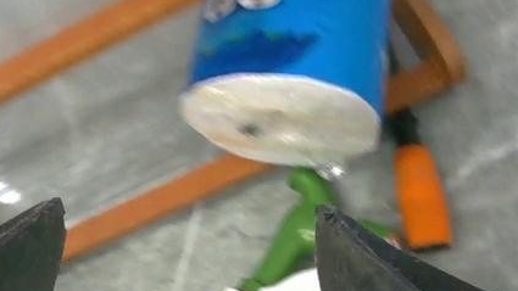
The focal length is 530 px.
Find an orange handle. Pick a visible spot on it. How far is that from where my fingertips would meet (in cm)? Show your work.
Where the fingertips would meet: pixel (185, 215), depth ≈ 14.9 cm
Orange handle: pixel (421, 190), depth ≈ 31.4 cm
Ahead = object depth − fingertip depth = 31.4 − 14.9 = 16.5 cm
Right of the fingertips ≈ 13.4 cm
Down from the fingertips ≈ 0.6 cm
Distance = √(ahead² + right² + down²) = √(16.5² + 13.4² + 0.6²) = 21.3 cm
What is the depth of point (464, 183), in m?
0.330
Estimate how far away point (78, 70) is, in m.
0.451
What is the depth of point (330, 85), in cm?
24.2
